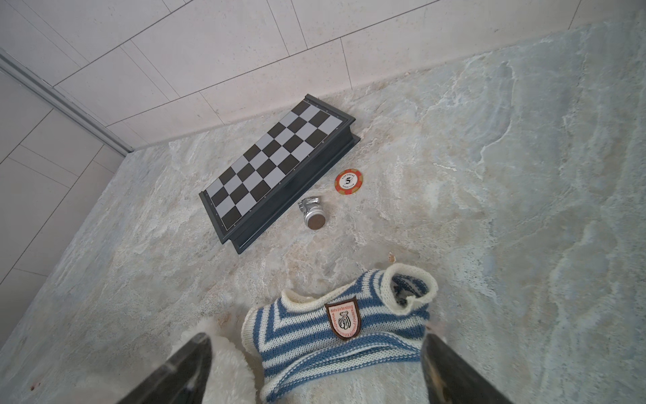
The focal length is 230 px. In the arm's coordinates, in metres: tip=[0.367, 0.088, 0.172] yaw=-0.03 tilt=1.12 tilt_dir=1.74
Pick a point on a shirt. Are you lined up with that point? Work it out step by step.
Shirt: pixel (297, 325)
Where the gripper would land if lowered vertically: (373, 369)
Offset right in the image ≈ -0.071 m
Offset up in the image ≈ 0.039 m
Image right, in the arm's axes = (cos(yaw), sin(yaw)) = (cos(-0.03), sin(-0.03)) = (1.000, -0.030)
Image up, in the arm's axes = (-sin(yaw), cos(yaw)) = (0.030, 1.000)
Move = offset right * image right + offset up * image up = -0.071 * (1.000, -0.030) + 0.039 * (0.030, 1.000) = (-0.070, 0.041) m
Goal = tip + move = (0.367, 0.088) + (-0.070, 0.041) = (0.297, 0.129) m
Length of the move = sqrt((-0.070)^2 + 0.041^2) = 0.081 m
Lined up (within 0.02 m)? 0.081 >= 0.02, so no
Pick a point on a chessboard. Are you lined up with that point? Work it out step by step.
Chessboard: pixel (276, 164)
Where the gripper would land if lowered vertically: (373, 369)
Offset right in the image ≈ -0.096 m
Offset up in the image ≈ 0.247 m
Image right, in the arm's axes = (cos(yaw), sin(yaw)) = (cos(-0.03), sin(-0.03)) = (1.000, -0.030)
Image up, in the arm's axes = (-sin(yaw), cos(yaw)) = (0.030, 1.000)
Move = offset right * image right + offset up * image up = -0.096 * (1.000, -0.030) + 0.247 * (0.030, 1.000) = (-0.089, 0.250) m
Goal = tip + move = (0.367, 0.088) + (-0.089, 0.250) = (0.278, 0.338) m
Length of the move = sqrt((-0.089)^2 + 0.250^2) = 0.265 m
Lined up (within 0.02 m)? 0.265 >= 0.02, so no
